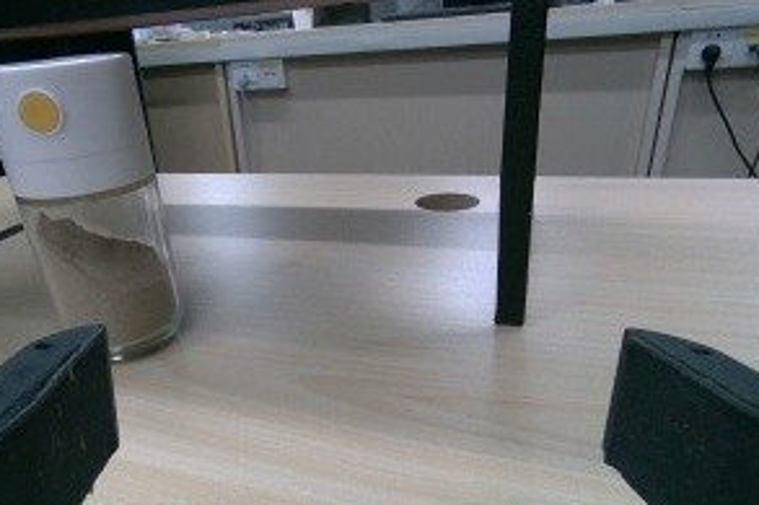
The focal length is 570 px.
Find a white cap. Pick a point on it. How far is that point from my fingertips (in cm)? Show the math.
Where the fingertips would meet: pixel (349, 343), depth ≈ 11.2 cm
White cap: pixel (63, 102), depth ≈ 27.3 cm
Ahead = object depth - fingertip depth = 27.3 - 11.2 = 16.1 cm
Right of the fingertips ≈ -12.6 cm
Down from the fingertips ≈ -10.8 cm
Total distance = sqrt(ahead^2 + right^2 + down^2) = sqrt(16.1^2 + (-12.6)^2 + (-10.8)^2) = 23.1 cm
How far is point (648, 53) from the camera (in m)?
1.18
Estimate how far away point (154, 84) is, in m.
1.68
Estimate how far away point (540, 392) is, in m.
0.29
